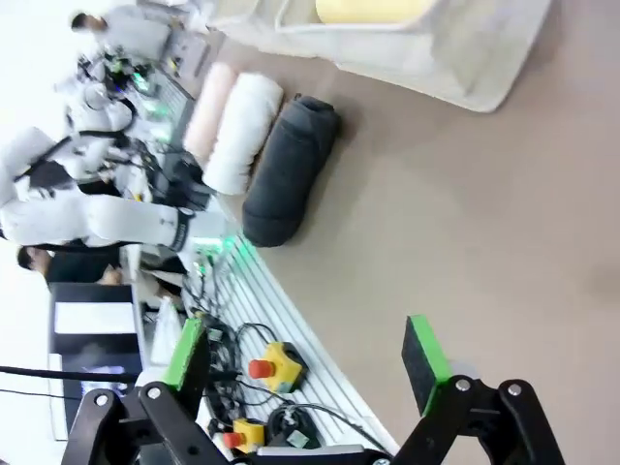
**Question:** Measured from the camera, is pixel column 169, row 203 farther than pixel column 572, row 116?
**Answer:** yes

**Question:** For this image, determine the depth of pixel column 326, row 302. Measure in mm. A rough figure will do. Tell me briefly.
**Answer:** The camera is separated from pixel column 326, row 302 by 427 mm.

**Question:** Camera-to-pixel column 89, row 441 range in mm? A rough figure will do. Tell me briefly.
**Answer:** The distance from the camera to pixel column 89, row 441 is 71 mm.

